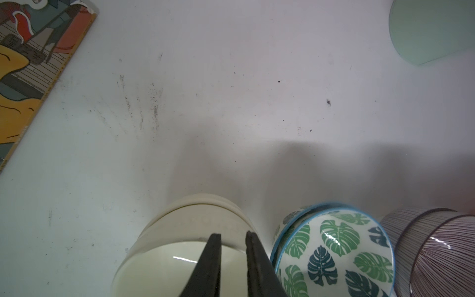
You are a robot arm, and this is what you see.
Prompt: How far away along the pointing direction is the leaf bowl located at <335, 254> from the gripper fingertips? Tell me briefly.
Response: Looks like 2.3 inches.

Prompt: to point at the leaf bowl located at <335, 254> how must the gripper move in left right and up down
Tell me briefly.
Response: 4.7 inches right and 4.2 inches down, roughly.

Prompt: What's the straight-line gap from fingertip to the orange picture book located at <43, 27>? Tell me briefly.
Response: Something like 10.4 inches.

